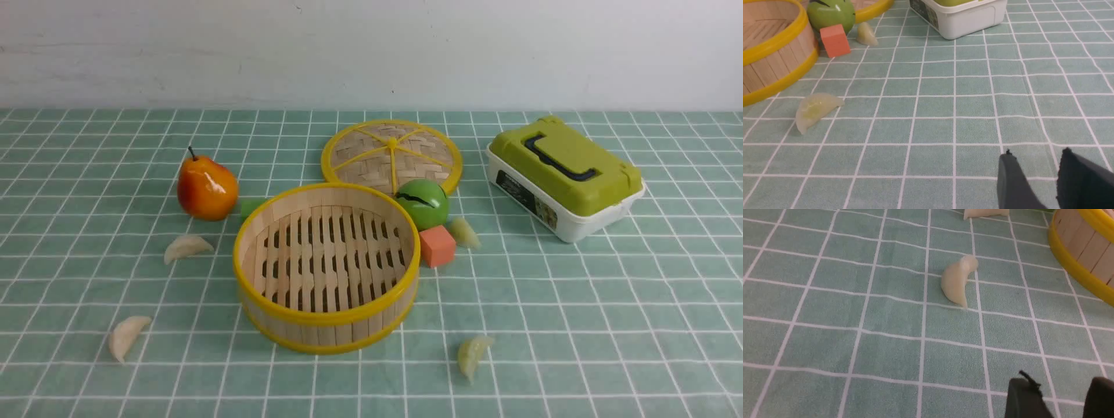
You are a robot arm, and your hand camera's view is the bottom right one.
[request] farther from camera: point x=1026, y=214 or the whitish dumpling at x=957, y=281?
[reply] I think point x=1026, y=214.
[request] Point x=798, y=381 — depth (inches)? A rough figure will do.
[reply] I'd say 9 inches.
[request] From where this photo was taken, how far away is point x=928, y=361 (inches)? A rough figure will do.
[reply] Roughly 10 inches from the viewpoint.
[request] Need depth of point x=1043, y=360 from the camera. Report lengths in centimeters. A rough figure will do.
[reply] Around 27 centimeters.
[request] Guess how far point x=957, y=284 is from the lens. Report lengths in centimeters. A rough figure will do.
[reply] 30 centimeters from the camera.
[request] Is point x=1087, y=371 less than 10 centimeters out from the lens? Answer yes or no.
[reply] no
